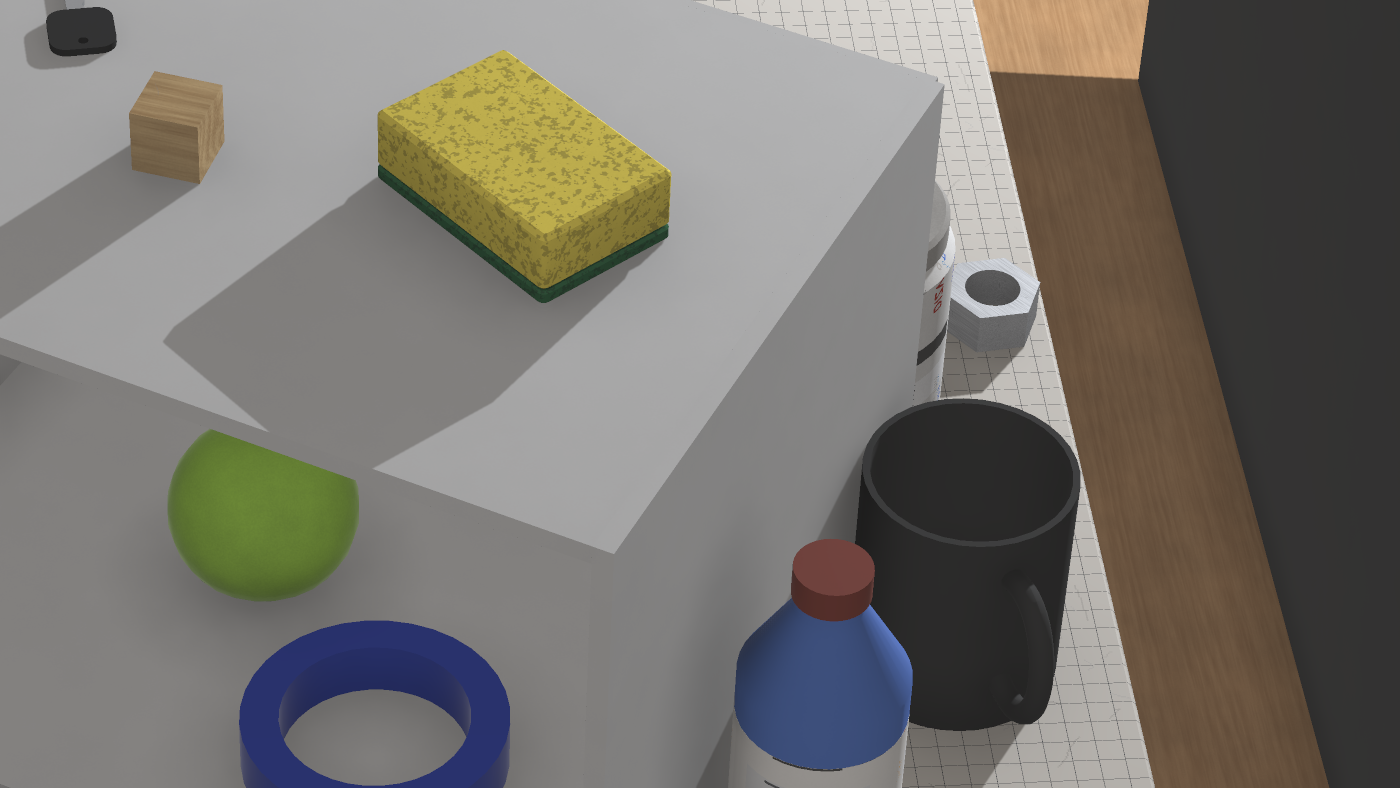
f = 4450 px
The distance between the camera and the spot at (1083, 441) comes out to 293 cm.
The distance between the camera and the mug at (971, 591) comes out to 176 cm.
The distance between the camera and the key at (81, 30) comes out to 172 cm.
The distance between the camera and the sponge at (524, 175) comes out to 162 cm.
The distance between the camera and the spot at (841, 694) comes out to 163 cm.
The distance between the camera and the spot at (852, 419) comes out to 175 cm.
